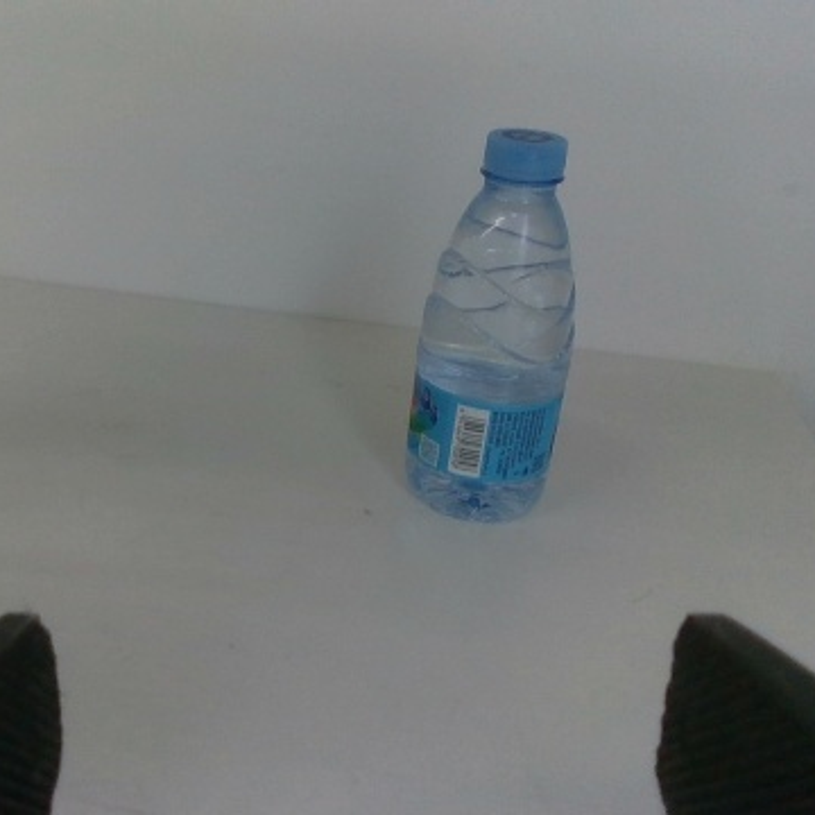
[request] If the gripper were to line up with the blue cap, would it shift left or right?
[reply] right
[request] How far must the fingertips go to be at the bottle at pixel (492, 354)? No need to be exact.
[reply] 32 centimetres
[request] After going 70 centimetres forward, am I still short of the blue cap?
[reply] no
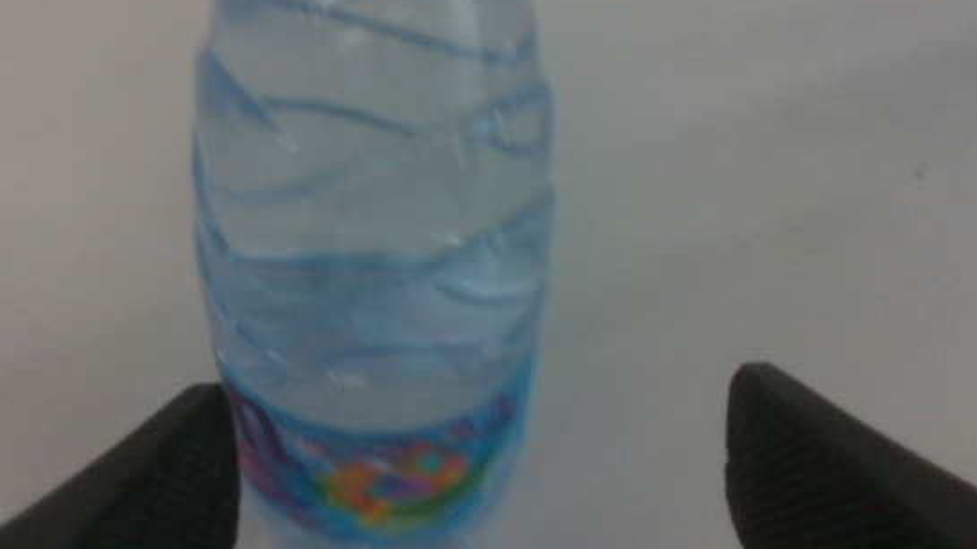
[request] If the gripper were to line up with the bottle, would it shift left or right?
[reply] left
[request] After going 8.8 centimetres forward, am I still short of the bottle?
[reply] yes
